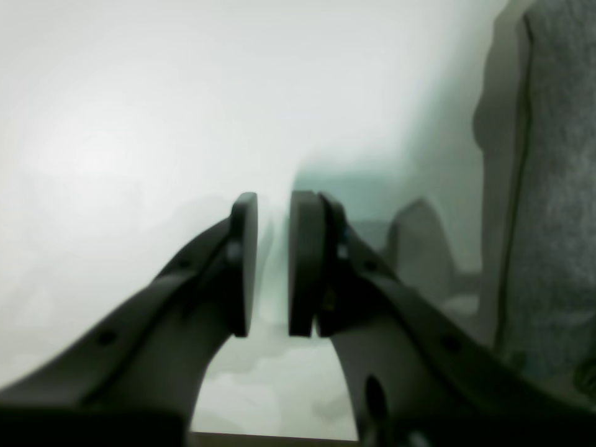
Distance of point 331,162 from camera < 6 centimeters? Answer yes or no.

No.

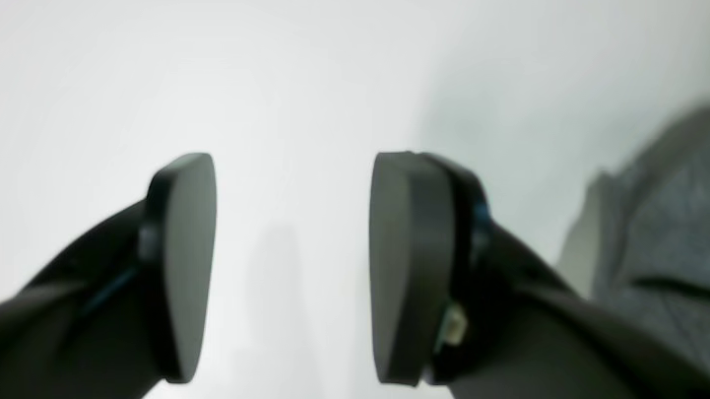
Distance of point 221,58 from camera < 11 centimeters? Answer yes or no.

No.

